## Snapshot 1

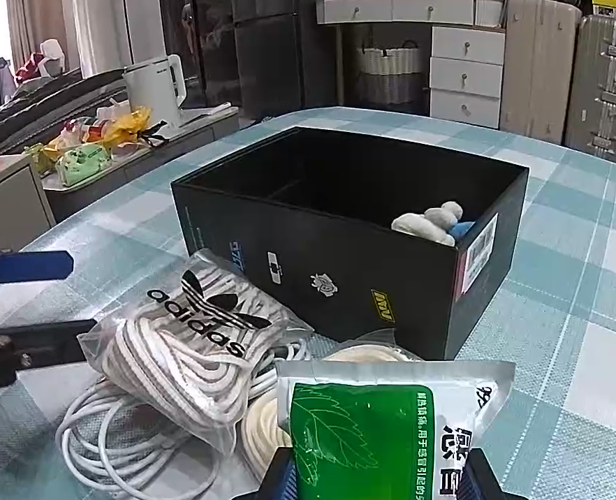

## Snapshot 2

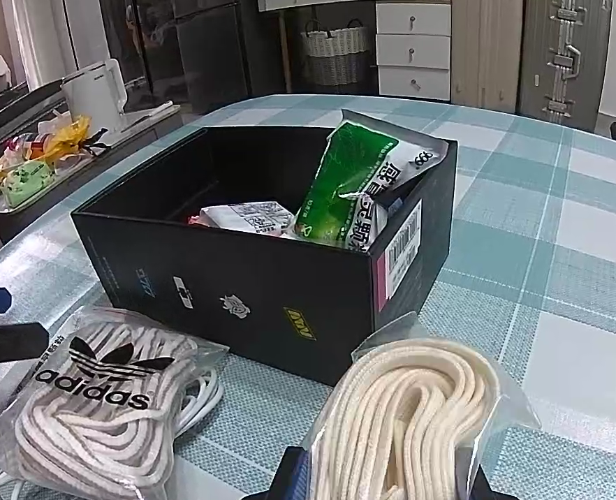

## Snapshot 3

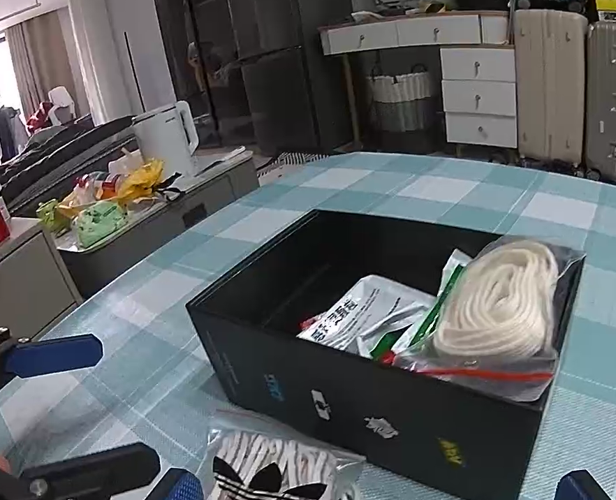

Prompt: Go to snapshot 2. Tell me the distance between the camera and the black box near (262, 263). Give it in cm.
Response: 16

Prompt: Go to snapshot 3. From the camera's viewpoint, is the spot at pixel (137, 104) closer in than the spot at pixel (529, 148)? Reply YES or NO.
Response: NO.

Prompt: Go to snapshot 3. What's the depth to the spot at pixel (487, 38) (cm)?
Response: 160

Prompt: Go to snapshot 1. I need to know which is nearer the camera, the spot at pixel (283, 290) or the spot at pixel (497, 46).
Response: spot at pixel (283, 290)

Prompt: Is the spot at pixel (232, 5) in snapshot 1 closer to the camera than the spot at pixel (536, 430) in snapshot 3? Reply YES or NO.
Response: NO.

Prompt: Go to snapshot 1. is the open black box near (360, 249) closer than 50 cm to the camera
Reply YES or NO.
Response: YES.

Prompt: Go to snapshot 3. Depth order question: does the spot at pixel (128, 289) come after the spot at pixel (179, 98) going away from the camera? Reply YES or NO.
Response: NO.

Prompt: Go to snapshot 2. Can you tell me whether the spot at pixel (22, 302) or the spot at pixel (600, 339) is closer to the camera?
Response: spot at pixel (600, 339)

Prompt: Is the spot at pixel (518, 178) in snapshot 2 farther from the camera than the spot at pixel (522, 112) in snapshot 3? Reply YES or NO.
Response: NO.

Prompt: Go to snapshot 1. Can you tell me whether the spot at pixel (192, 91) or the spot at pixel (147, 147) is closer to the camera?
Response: spot at pixel (147, 147)

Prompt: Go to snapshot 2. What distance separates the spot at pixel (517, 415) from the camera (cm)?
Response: 15

